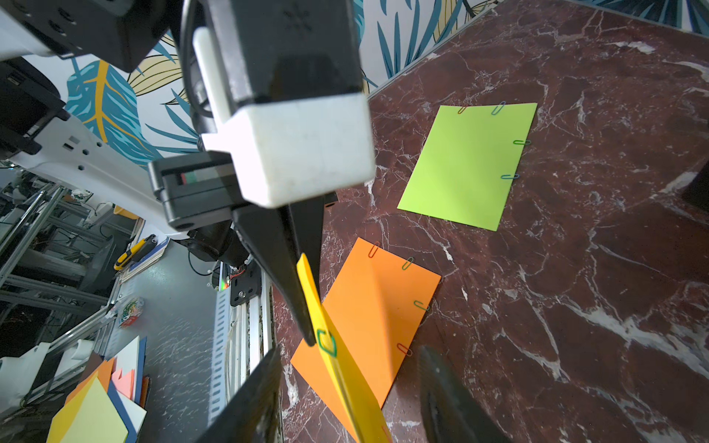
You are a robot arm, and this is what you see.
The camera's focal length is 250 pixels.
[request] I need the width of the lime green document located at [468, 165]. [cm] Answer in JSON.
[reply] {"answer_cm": 15.0}
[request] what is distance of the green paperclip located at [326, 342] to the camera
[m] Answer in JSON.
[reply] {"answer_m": 0.115}
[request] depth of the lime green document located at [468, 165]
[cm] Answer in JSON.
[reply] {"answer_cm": 39.0}
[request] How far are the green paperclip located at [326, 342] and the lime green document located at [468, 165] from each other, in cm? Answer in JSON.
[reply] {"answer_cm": 36.3}
